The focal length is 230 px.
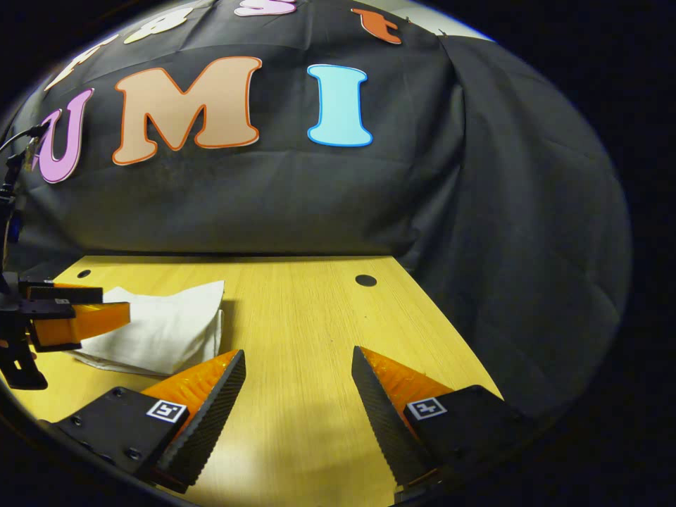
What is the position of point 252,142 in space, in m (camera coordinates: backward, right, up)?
(-0.463, -0.196, 0.313)

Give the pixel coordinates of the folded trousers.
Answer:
(162,331)

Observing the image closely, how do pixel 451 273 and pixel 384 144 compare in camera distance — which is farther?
pixel 451 273

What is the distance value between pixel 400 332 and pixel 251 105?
67.1 cm

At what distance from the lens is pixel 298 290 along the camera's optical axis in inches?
21.02

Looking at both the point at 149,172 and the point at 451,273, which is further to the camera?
the point at 451,273

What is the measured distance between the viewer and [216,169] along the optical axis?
46.4cm

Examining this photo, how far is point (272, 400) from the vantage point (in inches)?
9.70

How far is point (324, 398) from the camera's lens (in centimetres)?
26.4

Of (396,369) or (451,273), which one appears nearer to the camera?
(396,369)

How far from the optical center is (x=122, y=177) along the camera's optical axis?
349 millimetres

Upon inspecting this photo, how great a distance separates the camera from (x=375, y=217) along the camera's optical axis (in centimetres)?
64.5

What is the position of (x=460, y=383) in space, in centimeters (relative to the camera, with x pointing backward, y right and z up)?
(-29.5, 23.2, -25.2)

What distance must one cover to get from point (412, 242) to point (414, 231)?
0.05m

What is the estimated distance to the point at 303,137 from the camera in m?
0.49

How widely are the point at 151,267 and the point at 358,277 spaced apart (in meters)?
0.64

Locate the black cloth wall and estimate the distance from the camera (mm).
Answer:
(282, 205), 556 mm

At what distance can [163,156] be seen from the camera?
1.248ft

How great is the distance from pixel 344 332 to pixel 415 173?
524 millimetres
